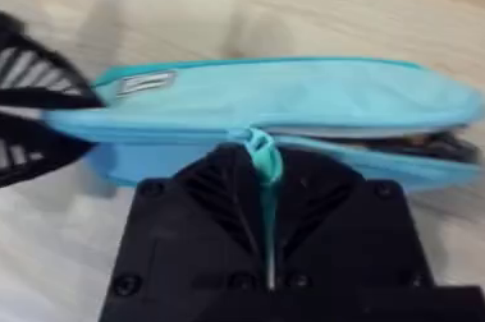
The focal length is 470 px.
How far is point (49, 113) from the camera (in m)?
0.224
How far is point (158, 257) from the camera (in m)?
0.125
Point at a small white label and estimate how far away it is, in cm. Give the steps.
Position in the image: (150, 81)
Edge pixels: (119, 87), (174, 75)
Apparent size = sqrt((174 - 119)**2 + (87 - 75)**2) = 56 px
Actual size ~ 3.2 cm
Distance from the camera = focal length * actual size / apparent size = 470 * 3.2 / 56 = 26.9 cm
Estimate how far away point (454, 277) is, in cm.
28.3
